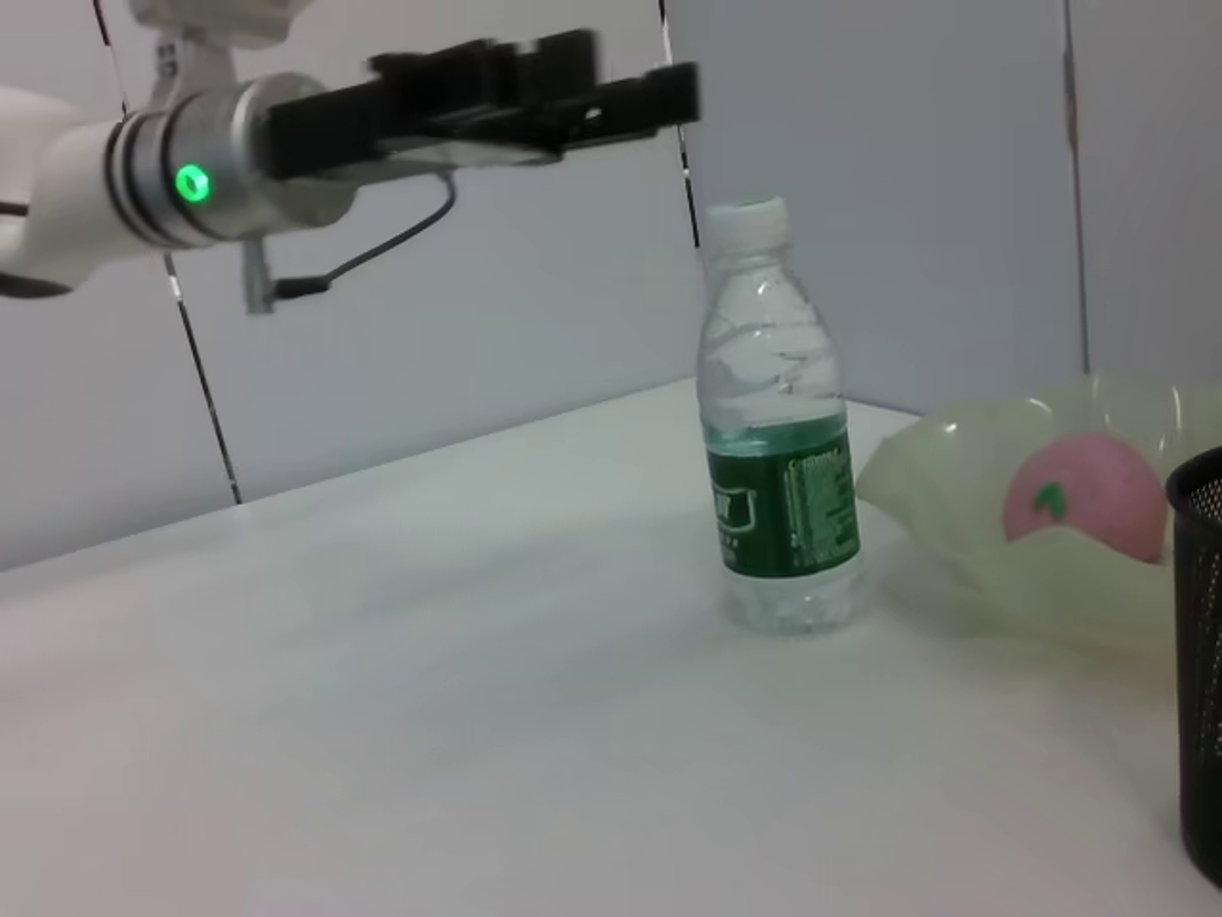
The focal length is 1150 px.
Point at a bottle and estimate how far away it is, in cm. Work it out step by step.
Pixel: (774, 415)
Endpoints: (744, 205), (805, 632)
Apparent size = √((805 − 744)² + (632 − 205)²) = 431 px
Actual size ≈ 17.7 cm
Depth = focal length × actual size / apparent size = 1150 × 17.7 / 431 = 47.2 cm
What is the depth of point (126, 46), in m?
0.756
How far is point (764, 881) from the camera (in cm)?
34.3
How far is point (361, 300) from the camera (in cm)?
85.8
